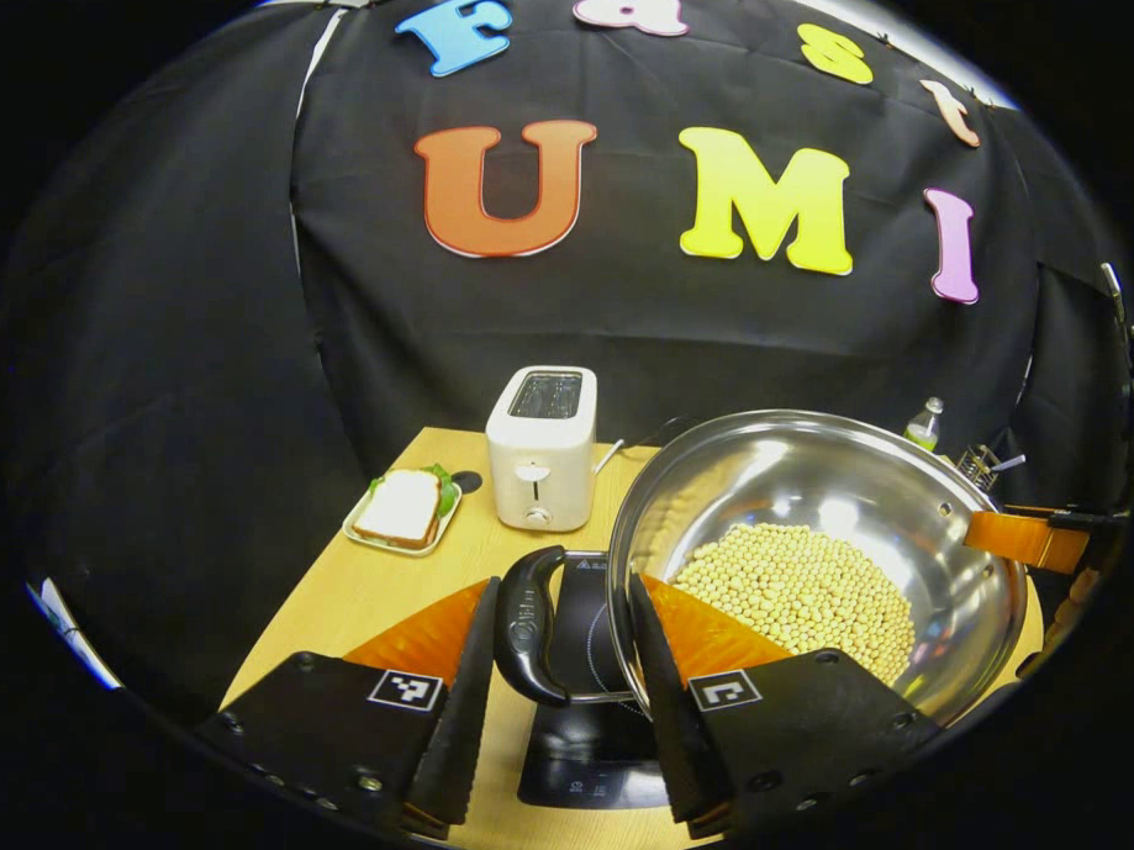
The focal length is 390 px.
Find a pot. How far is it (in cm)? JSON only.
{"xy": [839, 481], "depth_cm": 21.2}
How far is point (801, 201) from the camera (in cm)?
52.5
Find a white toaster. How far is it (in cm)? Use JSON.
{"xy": [541, 447], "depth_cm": 40.7}
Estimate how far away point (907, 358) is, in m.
0.61
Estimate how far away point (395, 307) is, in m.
0.64
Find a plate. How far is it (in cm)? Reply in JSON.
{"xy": [411, 548], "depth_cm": 41.0}
